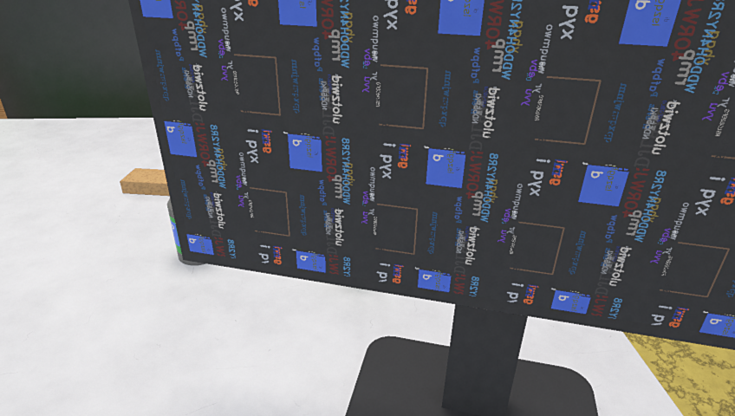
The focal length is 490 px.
Question: How far into the scene is the spot at (292, 274), counting from the camera?
A: 264.9 cm
B: 39.8 cm
C: 140.8 cm
D: 74.8 cm
Answer: B

Question: What's the camera-distance offset of the spot at (357, 299) beyond the spot at (442, 351)?
A: 32.2 cm
B: 16.4 cm
C: 8.4 cm
D: 4.3 cm
Answer: C

Question: Pick the farther one: the spot at (466, 100) or the spot at (452, 372).
A: the spot at (452, 372)
B: the spot at (466, 100)
Answer: A

